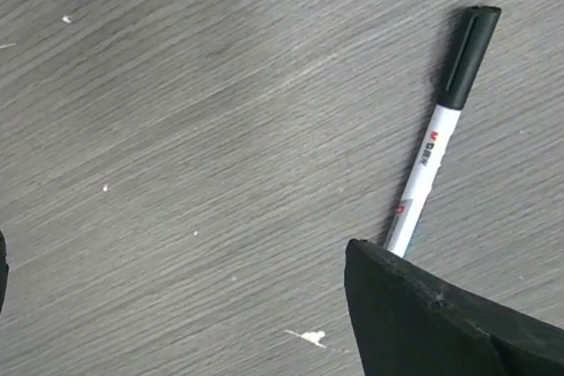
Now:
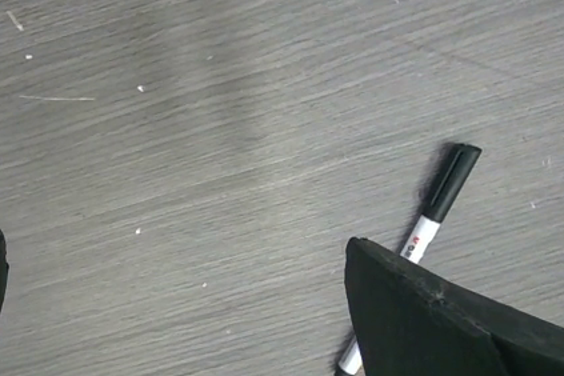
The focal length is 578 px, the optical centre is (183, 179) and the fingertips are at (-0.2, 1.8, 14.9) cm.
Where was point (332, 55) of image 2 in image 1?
out of view
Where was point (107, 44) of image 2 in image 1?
out of view
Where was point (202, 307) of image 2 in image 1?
[198, 258]
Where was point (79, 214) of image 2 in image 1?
[33, 182]
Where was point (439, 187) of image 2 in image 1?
[453, 69]
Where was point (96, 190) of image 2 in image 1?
[45, 151]
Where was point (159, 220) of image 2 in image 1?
[126, 171]
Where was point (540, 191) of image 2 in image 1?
out of view
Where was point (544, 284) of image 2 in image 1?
out of view
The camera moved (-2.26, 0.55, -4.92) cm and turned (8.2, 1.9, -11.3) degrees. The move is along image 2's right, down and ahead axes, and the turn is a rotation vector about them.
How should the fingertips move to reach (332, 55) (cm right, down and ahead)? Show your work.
Match in image 1: out of view, so can't triangulate
Depth: about 27.8 cm
Right of the camera = (x - centre x) * depth / focal length = (332 - 183) * 27.8 / 578 = 7.2 cm
Down from the camera = (y - centre y) * depth / focal length = (55 - 179) * 27.8 / 578 = -6.0 cm
Offset = (right, down, depth) - fingertips = (7.2, -6.0, 27.8) - (-0.2, 1.8, 14.9) = (7.4, -7.8, 12.9) cm
Between the fingers? no
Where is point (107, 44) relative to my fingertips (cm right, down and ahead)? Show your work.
Match in image 1: out of view, so can't triangulate
Depth: about 27.7 cm
Right of the camera = (x - centre x) * depth / focal length = (107 - 183) * 27.7 / 578 = -3.6 cm
Down from the camera = (y - centre y) * depth / focal length = (44 - 179) * 27.7 / 578 = -6.5 cm
Offset = (right, down, depth) - fingertips = (-3.6, -6.5, 27.7) - (-0.2, 1.8, 14.9) = (-3.4, -8.3, 12.8) cm
Between the fingers? no
